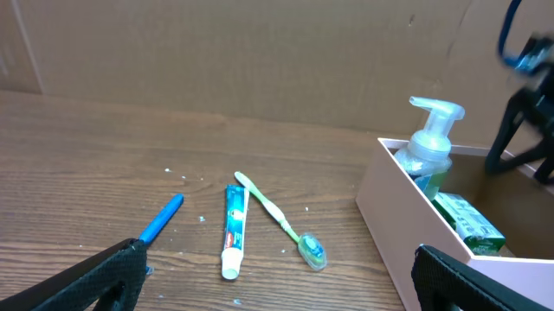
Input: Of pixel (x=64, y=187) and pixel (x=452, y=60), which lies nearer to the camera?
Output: pixel (x=64, y=187)
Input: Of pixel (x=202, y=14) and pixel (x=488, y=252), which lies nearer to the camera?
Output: pixel (x=488, y=252)
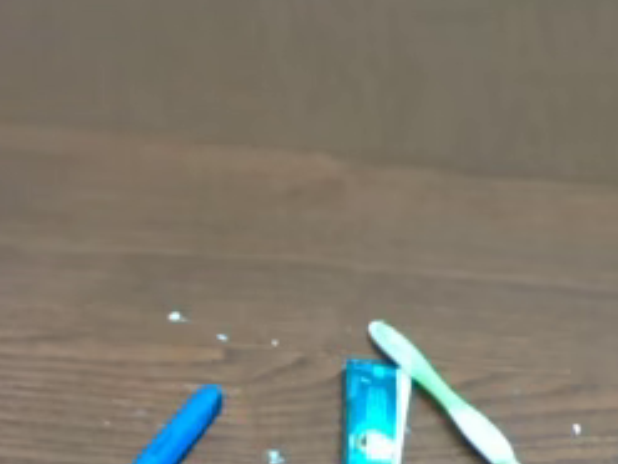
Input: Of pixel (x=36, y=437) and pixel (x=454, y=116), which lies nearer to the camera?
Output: pixel (x=36, y=437)
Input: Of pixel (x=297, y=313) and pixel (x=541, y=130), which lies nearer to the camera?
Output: pixel (x=297, y=313)
